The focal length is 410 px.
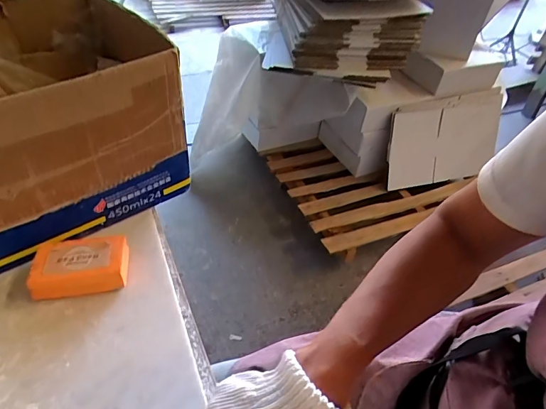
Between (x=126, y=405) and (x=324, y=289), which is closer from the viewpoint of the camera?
(x=126, y=405)

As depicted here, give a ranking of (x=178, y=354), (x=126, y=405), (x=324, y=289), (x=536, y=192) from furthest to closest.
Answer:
1. (x=324, y=289)
2. (x=178, y=354)
3. (x=126, y=405)
4. (x=536, y=192)

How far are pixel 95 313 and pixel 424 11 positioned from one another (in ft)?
4.282

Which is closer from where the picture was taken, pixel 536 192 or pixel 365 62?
pixel 536 192

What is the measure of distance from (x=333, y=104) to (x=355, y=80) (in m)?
0.166

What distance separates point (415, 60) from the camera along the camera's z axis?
1363 mm

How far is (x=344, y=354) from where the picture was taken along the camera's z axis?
0.295m

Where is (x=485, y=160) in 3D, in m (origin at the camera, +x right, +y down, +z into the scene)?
(0.867, -0.182, 1.662)

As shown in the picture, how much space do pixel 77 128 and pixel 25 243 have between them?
0.150 meters

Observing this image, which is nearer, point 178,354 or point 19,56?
point 178,354

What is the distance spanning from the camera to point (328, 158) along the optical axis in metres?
1.646

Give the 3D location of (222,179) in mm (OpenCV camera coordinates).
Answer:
(-228, -113, 1828)

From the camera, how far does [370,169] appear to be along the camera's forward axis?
1.571 meters

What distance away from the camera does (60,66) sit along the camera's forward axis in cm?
60.0

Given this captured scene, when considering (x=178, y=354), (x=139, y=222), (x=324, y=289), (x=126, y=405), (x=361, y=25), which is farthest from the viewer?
(x=324, y=289)

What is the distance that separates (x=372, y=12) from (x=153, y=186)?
98.8 cm

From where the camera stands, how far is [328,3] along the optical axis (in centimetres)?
112.3

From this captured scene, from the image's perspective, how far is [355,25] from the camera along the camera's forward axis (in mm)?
1236

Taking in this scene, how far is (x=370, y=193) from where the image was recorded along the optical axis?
156.0 cm

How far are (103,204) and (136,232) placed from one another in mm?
60

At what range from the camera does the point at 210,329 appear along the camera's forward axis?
49.97 inches

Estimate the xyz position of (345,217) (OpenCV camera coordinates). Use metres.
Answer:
(0.261, 0.047, 1.456)

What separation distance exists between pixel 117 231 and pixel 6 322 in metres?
0.155
